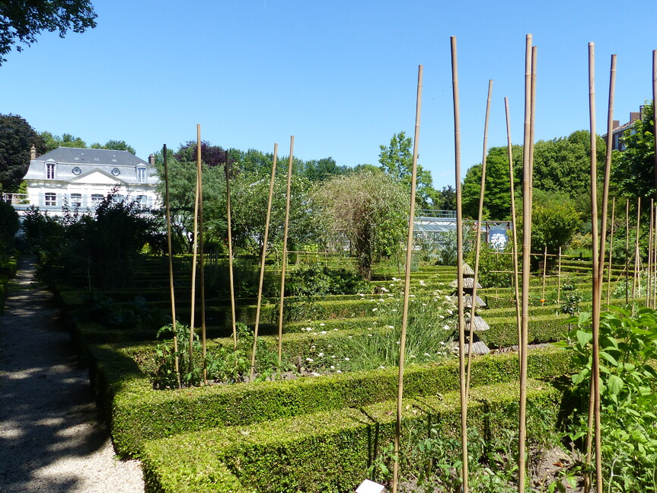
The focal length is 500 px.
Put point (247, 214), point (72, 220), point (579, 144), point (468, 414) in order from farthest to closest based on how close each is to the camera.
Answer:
point (579, 144)
point (247, 214)
point (72, 220)
point (468, 414)

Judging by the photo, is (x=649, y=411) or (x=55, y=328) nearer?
(x=649, y=411)

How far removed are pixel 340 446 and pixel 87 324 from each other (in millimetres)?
5145

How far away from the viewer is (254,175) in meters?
21.5

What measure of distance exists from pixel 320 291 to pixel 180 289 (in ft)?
10.4

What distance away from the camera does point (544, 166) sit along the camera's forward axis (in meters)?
44.8

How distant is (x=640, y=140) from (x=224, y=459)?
15747 millimetres

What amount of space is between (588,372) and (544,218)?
18.1 metres

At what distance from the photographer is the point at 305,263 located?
16540 millimetres

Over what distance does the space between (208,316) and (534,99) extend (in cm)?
689

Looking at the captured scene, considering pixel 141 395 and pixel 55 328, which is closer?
pixel 141 395

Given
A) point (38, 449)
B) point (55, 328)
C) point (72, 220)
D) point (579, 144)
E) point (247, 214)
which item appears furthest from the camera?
point (579, 144)

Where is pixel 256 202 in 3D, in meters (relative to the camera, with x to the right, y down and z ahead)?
(-2.62, -1.60, 18.08)

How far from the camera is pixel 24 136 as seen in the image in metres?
50.1

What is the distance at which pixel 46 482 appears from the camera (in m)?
3.61

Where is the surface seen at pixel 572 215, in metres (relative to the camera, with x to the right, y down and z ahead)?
(11.56, -1.48, 23.17)

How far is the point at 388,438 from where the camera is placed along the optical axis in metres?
3.42

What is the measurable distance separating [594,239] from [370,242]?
11947 mm

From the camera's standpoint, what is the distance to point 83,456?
4.05 metres

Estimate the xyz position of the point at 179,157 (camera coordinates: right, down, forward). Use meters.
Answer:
(-14.57, -8.70, 49.04)

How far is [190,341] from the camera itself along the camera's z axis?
13.7ft

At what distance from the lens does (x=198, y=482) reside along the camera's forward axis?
257 cm
